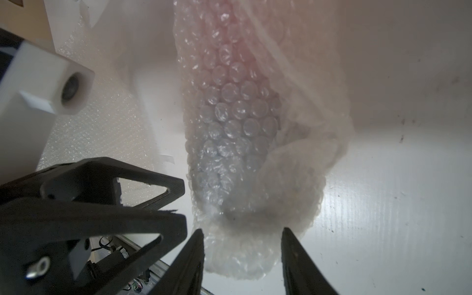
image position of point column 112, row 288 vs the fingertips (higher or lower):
lower
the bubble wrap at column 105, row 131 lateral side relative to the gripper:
left
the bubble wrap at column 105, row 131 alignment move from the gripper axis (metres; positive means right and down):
-0.294, 0.049
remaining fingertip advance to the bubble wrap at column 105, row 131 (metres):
0.273
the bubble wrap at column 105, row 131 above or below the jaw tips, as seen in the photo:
above
